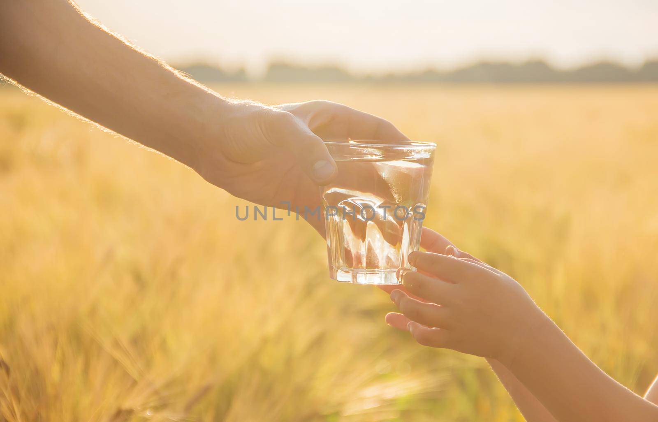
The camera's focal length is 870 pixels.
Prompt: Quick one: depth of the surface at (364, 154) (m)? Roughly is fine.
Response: approx. 0.58 m

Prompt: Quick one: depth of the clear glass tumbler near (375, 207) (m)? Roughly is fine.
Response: approx. 0.61 m

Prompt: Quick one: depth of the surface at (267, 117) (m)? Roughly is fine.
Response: approx. 0.63 m

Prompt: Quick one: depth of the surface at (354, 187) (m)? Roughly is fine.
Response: approx. 0.60 m

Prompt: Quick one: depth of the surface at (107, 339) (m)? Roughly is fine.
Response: approx. 0.74 m

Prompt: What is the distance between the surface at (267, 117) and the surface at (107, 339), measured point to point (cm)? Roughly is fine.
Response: approx. 25 cm

